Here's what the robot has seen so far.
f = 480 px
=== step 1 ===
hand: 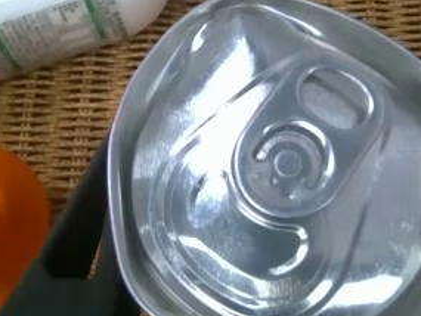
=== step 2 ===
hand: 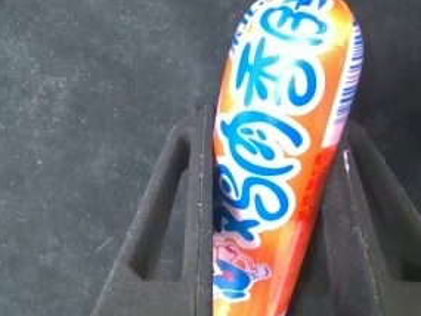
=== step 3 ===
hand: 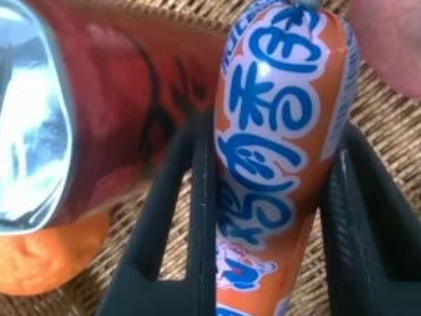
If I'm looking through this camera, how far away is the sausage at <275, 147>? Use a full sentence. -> Seen from the camera, the sausage at <275, 147> lies at a depth of 9.7 centimetres.
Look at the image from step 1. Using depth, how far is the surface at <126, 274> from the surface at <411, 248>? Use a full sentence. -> The surface at <126, 274> and the surface at <411, 248> sit about 5.0 centimetres from each other.
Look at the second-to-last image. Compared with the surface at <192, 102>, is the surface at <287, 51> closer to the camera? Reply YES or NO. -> YES
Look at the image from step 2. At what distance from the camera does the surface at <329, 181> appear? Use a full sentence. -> The camera sees the surface at <329, 181> at a depth of 10.5 centimetres.
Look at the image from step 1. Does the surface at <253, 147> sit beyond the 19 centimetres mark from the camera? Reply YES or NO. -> NO
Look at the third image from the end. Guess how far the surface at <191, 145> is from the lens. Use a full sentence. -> The surface at <191, 145> has a depth from the camera of 9.1 centimetres.
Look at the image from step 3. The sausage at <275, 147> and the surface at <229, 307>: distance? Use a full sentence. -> The sausage at <275, 147> and the surface at <229, 307> are 5.4 centimetres apart.
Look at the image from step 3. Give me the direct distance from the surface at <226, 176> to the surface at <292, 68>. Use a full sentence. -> The distance separating the surface at <226, 176> and the surface at <292, 68> is roughly 3.1 centimetres.
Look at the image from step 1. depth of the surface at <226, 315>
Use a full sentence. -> The estimated depth of the surface at <226, 315> from the camera is 8.3 centimetres.
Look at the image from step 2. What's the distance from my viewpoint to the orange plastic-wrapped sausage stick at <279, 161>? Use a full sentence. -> Looking through the camera, the orange plastic-wrapped sausage stick at <279, 161> is about 9.5 centimetres away.
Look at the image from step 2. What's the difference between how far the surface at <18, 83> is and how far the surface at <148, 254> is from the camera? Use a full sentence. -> The depth offset of the surface at <18, 83> relative to the surface at <148, 254> is 2.7 centimetres.
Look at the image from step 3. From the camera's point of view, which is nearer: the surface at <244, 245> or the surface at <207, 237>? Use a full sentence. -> From the camera's viewpoint, the closer of the surface at <244, 245> and the surface at <207, 237> is the surface at <207, 237>.
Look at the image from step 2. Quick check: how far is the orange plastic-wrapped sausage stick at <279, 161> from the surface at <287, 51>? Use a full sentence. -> Measured in 3D, the distance from the orange plastic-wrapped sausage stick at <279, 161> to the surface at <287, 51> is 2.2 centimetres.
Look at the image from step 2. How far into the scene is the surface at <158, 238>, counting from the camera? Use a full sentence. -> The surface at <158, 238> has a depth from the camera of 8.8 centimetres.
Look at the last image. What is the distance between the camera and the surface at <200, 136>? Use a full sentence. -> The distance from the camera to the surface at <200, 136> comes out to 11.4 centimetres.
